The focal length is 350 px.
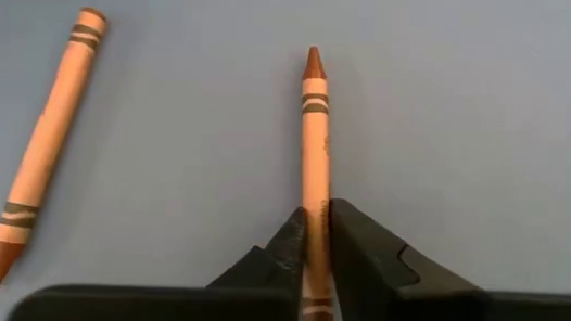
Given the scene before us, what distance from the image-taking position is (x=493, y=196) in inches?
4.17

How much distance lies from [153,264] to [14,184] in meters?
0.048

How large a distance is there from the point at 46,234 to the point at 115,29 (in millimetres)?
68

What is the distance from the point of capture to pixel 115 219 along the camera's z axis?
0.101 metres

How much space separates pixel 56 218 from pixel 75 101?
0.120 feet

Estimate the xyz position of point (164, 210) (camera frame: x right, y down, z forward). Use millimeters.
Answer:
(-36, 15, 102)

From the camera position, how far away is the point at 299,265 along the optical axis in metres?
0.066

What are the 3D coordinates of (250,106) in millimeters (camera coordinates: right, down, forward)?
(-11, -17, 110)

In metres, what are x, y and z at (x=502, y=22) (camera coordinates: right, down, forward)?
(0.073, -0.047, 0.119)

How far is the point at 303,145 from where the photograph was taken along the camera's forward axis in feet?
0.341

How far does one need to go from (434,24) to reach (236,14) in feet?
0.218

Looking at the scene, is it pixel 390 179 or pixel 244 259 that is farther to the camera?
pixel 390 179

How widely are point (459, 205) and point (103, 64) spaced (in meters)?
0.119

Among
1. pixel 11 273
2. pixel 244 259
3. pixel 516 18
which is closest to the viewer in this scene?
pixel 244 259

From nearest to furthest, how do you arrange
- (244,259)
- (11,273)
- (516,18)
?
(244,259), (11,273), (516,18)

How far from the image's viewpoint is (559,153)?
110mm

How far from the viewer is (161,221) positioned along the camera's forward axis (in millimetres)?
101

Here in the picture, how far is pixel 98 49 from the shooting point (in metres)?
0.112

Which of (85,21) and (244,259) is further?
(85,21)

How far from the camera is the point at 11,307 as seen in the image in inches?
3.75

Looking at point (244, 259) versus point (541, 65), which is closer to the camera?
point (244, 259)

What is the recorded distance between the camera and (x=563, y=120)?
0.367 feet

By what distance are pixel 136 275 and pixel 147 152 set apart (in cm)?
3.6
